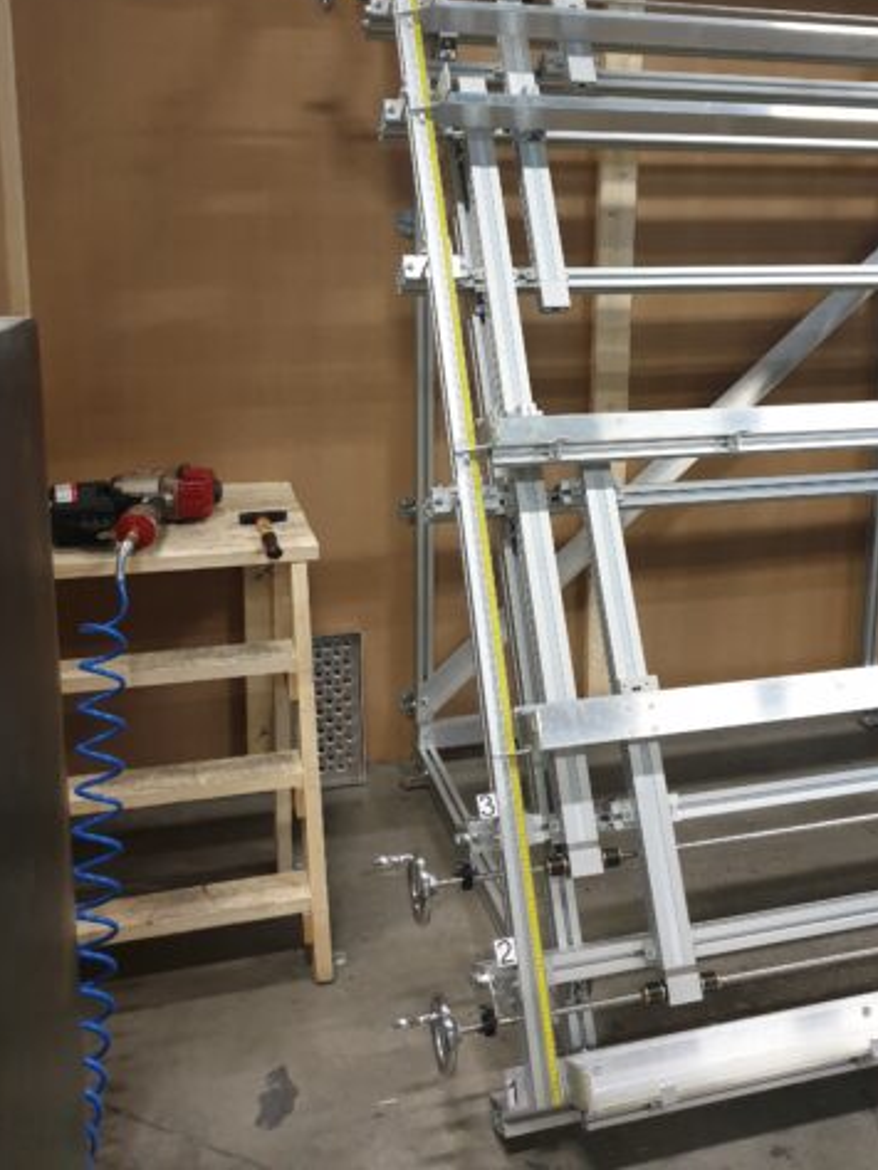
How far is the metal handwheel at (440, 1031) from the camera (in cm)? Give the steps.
Edges: (435, 1063), (494, 1009)
Physical size ≈ 14.1 cm
Apparent size = sqrt((494 - 435)^2 + (1063 - 1009)^2) = 80 px
Focal length ≈ 1110 px
Depth = focal length * physical size / apparent size = 1110 * 14.1 / 80 = 195.6 cm
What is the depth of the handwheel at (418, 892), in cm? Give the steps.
Edges: (378, 855), (428, 920)
Physical size ≈ 15.0 cm
Apparent size = sqrt((428 - 378)^2 + (920 - 855)^2) = 82 px
Depth = focal length * physical size / apparent size = 1110 * 15.0 / 82 = 203.0 cm
